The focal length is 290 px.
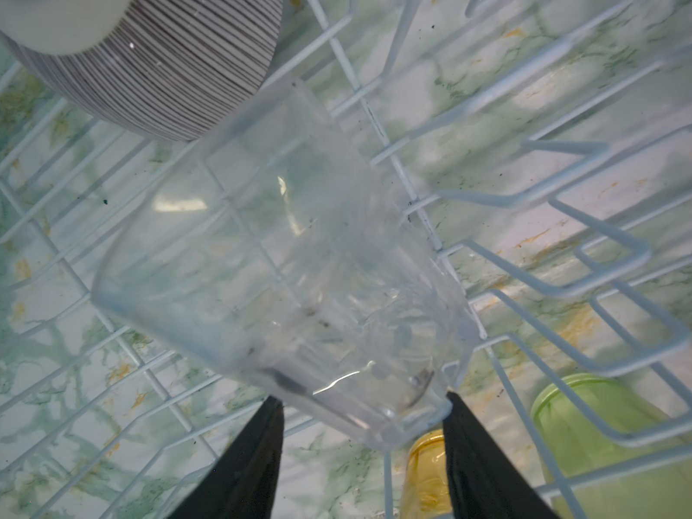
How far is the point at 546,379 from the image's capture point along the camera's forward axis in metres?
0.17

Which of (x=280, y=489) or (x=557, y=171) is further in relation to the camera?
(x=280, y=489)

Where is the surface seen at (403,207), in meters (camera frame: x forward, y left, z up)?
(0.156, -0.032, 0.027)

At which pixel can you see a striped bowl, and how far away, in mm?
(161, 68), 97 mm

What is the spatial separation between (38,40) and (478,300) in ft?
0.67

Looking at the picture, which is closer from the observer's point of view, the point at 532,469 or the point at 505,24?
the point at 505,24

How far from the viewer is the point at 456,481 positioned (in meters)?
0.08

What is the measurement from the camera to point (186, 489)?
0.836ft

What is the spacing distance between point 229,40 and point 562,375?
0.751 feet

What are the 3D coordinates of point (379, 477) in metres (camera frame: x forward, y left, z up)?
(0.218, -0.025, -0.146)

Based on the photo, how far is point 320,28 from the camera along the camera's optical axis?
13.6 cm

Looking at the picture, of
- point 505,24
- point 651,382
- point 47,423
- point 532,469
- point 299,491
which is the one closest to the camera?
point 505,24

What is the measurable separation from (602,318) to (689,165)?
81 millimetres

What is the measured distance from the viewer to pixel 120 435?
0.24m

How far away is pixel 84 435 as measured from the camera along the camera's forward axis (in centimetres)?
25.5

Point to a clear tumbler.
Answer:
(287, 251)

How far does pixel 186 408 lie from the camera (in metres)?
0.23

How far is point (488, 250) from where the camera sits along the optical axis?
155 millimetres

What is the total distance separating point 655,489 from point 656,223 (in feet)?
0.36
